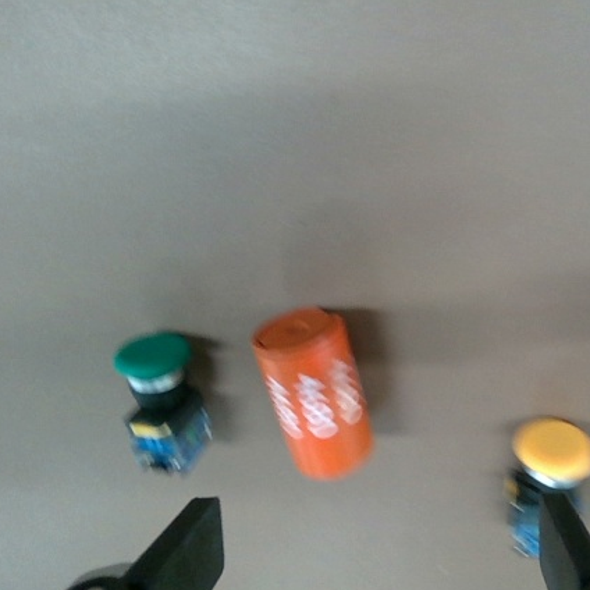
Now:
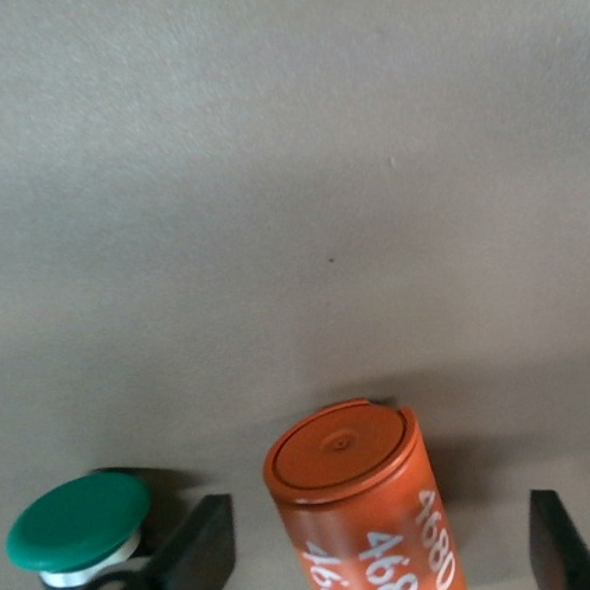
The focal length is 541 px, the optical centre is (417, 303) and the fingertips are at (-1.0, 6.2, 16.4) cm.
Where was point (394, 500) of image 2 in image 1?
[318, 361]
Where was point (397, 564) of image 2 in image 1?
[320, 399]
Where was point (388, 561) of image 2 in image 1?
[315, 396]
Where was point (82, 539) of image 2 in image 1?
[152, 364]
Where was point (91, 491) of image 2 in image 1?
[157, 342]
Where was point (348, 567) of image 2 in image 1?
[291, 394]
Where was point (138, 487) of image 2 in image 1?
[184, 344]
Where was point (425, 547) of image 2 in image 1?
[338, 394]
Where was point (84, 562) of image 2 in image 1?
[152, 376]
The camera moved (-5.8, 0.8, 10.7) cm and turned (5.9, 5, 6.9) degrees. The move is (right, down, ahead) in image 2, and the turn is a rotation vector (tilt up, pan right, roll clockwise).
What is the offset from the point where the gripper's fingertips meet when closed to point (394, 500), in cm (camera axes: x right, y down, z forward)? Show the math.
Match in image 1: (318, 361)
Lens distortion: small
With the camera's turn undone = (318, 361) rotated by (-5.9, -5, -6.9) degrees = (278, 435)
Disparity in x = 278 - 394 = -116 px
Pixels from centre = 278 - 417 = -139 px
Depth = (focal length * move right - pixels from centre * move ahead) / disparity = (541 * (-5.8) - (-139) * 10.7) / (-116) = (-3137.8 - (-1487.3)) / (-116) = -1650.5 / (-116) = 14.2 cm
Right of the camera = (x - centre x) * depth / focal length = (394 - 417) * 14.2 / 541 = -0.6 cm
Down from the camera = (y - centre y) * depth / focal length = (500 - 303) * 14.2 / 541 = 5.2 cm
Offset = (right, down, depth) - fingertips = (-0.6, 5.2, 14.2) - (-1.0, 6.2, 16.4) = (0.4, -1.0, -2.2) cm
Between the fingers? maybe
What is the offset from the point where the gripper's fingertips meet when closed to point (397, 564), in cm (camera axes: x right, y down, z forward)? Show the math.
Match in image 1: (320, 399)
Lens distortion: small
With the camera's turn undone = (320, 399) rotated by (-5.9, -5, -6.9) degrees = (284, 475)
Disparity in x = 284 - 397 = -113 px
Pixels from centre = 284 - 417 = -133 px
Depth = (focal length * move right - pixels from centre * move ahead) / disparity = (541 * (-5.8) - (-133) * 10.7) / (-113) = (-3137.8 - (-1423.1)) / (-113) = -1714.7 / (-113) = 15.2 cm
Right of the camera = (x - centre x) * depth / focal length = (397 - 417) * 15.2 / 541 = -0.6 cm
Down from the camera = (y - centre y) * depth / focal length = (564 - 303) * 15.2 / 541 = 7.3 cm
Offset = (right, down, depth) - fingertips = (-0.6, 7.3, 15.2) - (-1.0, 6.2, 16.4) = (0.4, 1.1, -1.2) cm
Between the fingers? maybe
